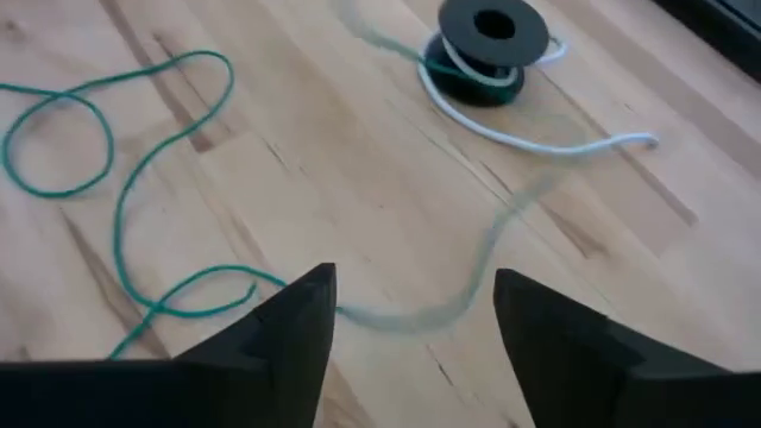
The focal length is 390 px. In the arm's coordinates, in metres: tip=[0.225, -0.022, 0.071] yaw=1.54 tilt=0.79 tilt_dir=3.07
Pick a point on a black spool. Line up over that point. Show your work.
Black spool: at (495, 31)
Spot straight below the gripper: (396, 326)
Offset right in the image: about 0.060 m
Offset up in the image: about 0.173 m
Image right, in the arm's axes = (cos(yaw), sin(yaw)) = (cos(1.54), sin(1.54)) = (0.031, 1.000)
Image up, in the arm's axes = (-sin(yaw), cos(yaw)) = (-1.000, 0.031)
Move = offset right * image right + offset up * image up = 0.060 * (0.031, 1.000) + 0.173 * (-1.000, 0.031) = (-0.171, 0.065) m
Target = tip + move = (0.225, -0.022) + (-0.171, 0.065) = (0.054, 0.043) m
Length of the move = sqrt((-0.171)^2 + 0.065^2) = 0.183 m
Lined up before moving (within 0.02 m)? 0.183 >= 0.02, so no
